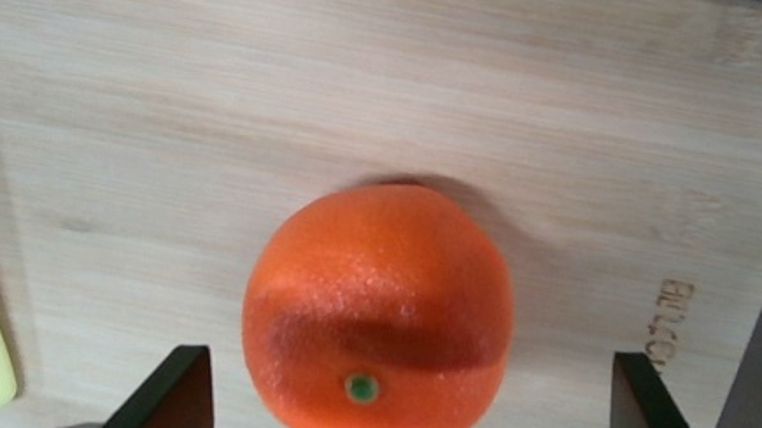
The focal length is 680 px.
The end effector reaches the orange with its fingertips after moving 8 millimetres left, 17 millimetres up and 0 millimetres forward.
